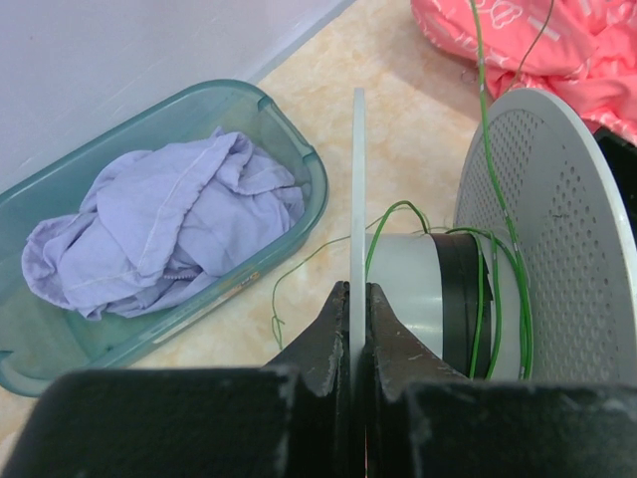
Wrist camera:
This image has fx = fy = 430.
Question: What's the z-distance of the white spool near (x=558, y=229) from the camera, in millimetres? Write "unknown" for anything that's not in the picture.
Answer: 124 millimetres

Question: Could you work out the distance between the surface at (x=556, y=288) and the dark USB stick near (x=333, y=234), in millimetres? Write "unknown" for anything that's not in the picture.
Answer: unknown

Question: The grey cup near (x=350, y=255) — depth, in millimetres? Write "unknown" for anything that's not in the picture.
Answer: unknown

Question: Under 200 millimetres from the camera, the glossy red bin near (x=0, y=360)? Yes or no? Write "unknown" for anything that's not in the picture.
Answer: unknown

